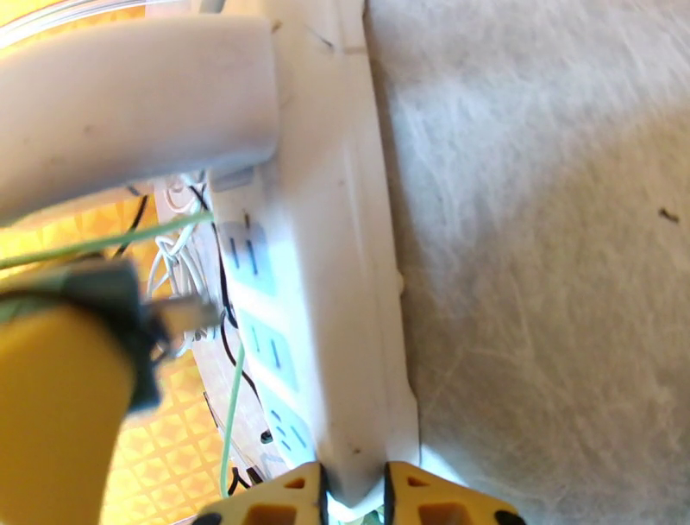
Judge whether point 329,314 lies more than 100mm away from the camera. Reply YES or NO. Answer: NO
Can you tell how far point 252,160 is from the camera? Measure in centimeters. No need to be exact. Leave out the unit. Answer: 6
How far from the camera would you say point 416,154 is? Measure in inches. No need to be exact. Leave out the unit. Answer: 3
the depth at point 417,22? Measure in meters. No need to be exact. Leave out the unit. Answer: 0.06
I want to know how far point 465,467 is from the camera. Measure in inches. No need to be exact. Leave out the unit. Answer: 3
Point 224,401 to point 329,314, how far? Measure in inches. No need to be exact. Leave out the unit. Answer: 15
